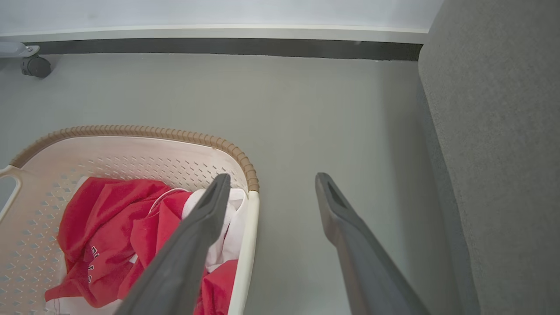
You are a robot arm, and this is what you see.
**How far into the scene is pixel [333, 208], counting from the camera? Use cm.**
8.5 cm.

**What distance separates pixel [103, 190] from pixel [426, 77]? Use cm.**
46.3 cm.

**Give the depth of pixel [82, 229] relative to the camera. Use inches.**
10.2 in.

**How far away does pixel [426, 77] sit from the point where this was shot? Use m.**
0.294 m.

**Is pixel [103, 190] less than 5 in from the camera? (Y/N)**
N.

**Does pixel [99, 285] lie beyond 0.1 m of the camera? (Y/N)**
Y.

